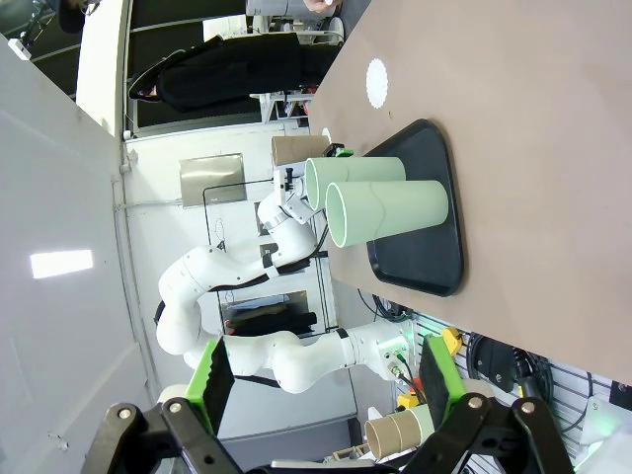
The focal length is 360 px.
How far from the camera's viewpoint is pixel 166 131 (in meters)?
4.11

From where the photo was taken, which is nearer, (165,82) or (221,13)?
(165,82)

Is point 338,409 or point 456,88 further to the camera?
point 338,409

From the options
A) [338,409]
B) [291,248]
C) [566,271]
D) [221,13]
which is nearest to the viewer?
[566,271]

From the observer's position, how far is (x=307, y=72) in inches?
90.10

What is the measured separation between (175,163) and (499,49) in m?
4.28

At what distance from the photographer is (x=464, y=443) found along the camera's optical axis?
0.08 metres

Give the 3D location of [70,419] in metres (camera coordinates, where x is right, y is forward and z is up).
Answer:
(-1.819, 1.964, -1.274)

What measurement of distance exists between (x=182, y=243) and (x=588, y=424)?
420.0 centimetres

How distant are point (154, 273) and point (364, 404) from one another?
10.108ft

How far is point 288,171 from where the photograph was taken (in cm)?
76.2

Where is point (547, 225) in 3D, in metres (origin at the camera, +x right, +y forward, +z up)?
(0.231, 0.313, 0.020)

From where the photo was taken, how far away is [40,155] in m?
2.05

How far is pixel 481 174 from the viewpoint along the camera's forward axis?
404 mm

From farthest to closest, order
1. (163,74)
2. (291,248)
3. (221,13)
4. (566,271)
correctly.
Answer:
1. (221,13)
2. (163,74)
3. (291,248)
4. (566,271)

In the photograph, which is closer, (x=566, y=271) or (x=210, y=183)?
(x=566, y=271)

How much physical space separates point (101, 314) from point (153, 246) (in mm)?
1222

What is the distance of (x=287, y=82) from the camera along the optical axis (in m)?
2.30

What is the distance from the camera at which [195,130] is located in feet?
13.44

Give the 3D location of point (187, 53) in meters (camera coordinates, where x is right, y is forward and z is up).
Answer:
(-0.923, 2.161, 1.344)

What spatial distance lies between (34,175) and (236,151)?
2536 millimetres

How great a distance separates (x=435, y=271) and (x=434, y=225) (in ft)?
0.26

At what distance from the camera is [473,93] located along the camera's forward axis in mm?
383
